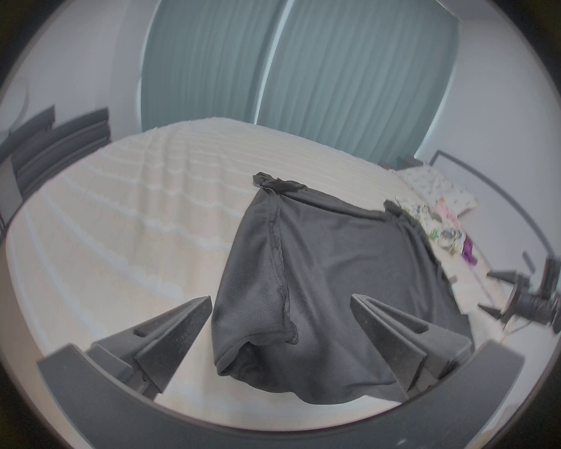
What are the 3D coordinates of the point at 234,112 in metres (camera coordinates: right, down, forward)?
(-0.454, -1.120, 1.267)

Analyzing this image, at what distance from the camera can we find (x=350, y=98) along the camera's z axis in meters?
1.077

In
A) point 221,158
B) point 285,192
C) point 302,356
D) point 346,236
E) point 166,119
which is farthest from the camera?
point 166,119

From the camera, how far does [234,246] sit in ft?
0.602

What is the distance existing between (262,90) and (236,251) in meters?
1.580

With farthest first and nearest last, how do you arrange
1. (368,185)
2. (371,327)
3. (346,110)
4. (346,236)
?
(346,110)
(368,185)
(346,236)
(371,327)

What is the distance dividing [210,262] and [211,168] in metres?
0.260

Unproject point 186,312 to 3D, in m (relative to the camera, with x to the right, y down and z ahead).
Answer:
(-0.050, 0.047, 0.066)

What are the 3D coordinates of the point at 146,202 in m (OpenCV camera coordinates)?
(-0.226, -0.037, 0.204)

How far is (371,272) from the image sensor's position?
21.7cm

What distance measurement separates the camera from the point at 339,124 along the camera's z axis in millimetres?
1257

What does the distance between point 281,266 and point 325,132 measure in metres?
1.563

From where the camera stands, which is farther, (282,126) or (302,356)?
(282,126)

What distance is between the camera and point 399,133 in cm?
120.2

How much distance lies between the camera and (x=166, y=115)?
129.0cm

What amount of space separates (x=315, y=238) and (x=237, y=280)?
14.1 cm

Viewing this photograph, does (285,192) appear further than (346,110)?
No

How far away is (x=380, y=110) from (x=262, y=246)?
1.772 metres

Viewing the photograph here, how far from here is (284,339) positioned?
119mm

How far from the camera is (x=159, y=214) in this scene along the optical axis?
195 mm

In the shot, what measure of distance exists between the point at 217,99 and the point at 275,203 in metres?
1.649

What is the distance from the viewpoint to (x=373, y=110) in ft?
3.652

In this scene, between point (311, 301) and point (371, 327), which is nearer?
point (371, 327)
